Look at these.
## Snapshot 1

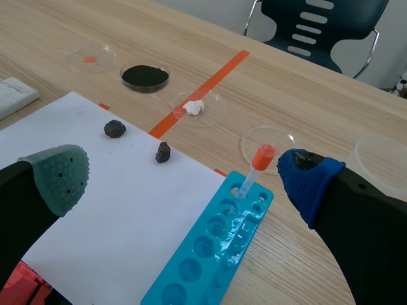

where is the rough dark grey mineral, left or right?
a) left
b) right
a
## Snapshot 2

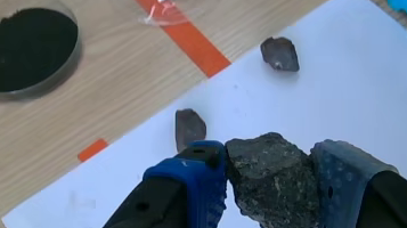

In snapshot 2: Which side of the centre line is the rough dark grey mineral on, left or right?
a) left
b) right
b
